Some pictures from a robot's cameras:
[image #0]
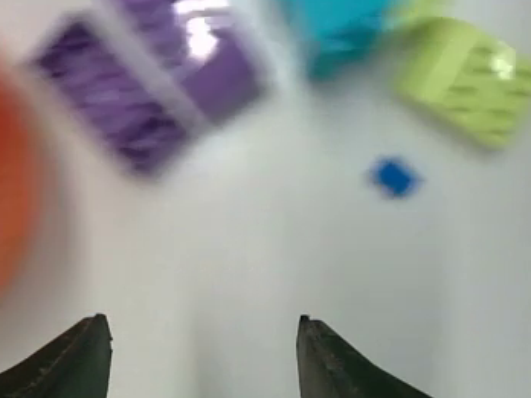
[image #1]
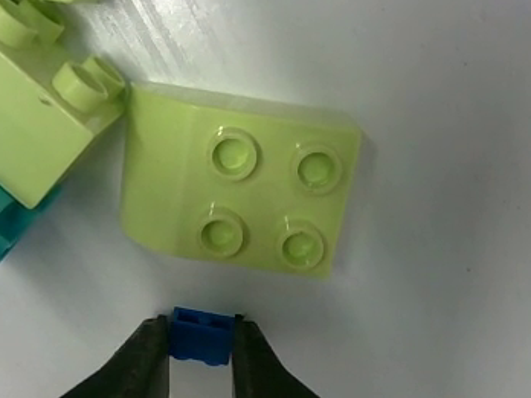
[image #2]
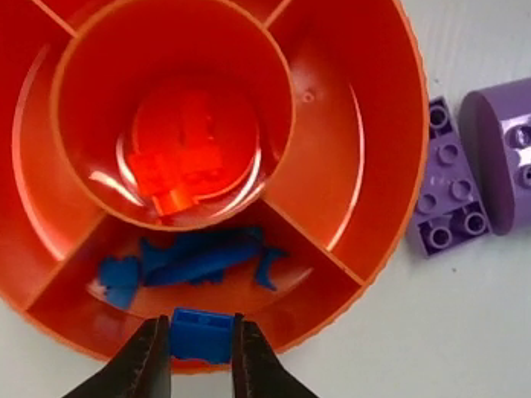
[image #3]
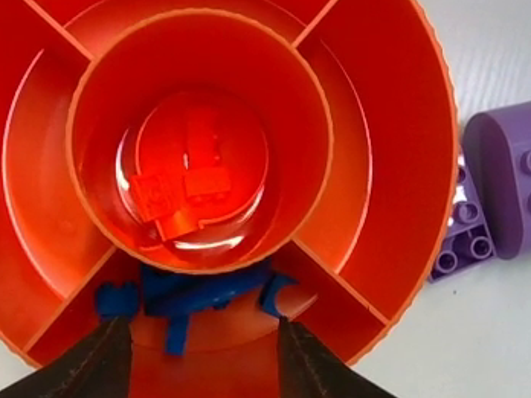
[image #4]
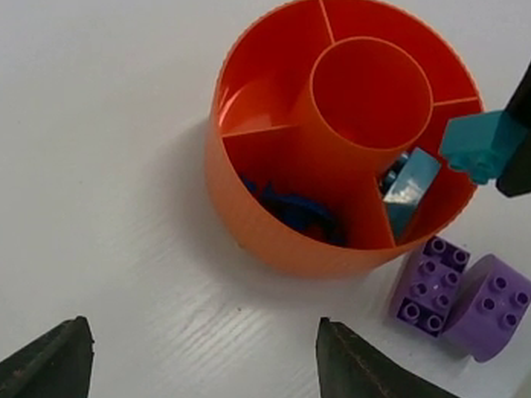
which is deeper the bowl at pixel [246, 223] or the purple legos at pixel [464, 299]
purple legos
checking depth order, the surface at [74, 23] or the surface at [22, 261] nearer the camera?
surface at [22, 261]
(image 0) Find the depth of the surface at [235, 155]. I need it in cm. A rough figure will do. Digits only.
25
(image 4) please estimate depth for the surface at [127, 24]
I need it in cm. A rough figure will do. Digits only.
42
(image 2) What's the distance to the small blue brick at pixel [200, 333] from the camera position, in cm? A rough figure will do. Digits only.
16
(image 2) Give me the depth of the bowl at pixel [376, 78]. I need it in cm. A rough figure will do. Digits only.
21
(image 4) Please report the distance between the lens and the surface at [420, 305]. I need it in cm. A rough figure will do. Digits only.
37
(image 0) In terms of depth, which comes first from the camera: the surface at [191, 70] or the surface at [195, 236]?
surface at [191, 70]
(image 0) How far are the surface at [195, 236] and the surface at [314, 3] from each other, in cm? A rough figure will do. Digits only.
11
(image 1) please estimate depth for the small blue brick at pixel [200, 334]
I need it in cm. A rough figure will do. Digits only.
14
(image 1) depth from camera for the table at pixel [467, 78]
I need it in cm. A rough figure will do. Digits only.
13
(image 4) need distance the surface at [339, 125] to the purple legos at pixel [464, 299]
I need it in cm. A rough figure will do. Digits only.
13
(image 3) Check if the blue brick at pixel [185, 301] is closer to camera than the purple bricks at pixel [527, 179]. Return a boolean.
true
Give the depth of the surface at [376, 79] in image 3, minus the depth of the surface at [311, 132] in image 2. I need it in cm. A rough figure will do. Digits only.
-4
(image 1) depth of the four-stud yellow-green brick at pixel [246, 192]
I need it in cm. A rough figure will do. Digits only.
12
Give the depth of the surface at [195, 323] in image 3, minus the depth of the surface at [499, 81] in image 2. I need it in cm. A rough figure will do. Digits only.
-7
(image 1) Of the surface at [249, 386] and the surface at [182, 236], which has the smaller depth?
surface at [249, 386]
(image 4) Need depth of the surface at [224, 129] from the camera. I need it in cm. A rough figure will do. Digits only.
38
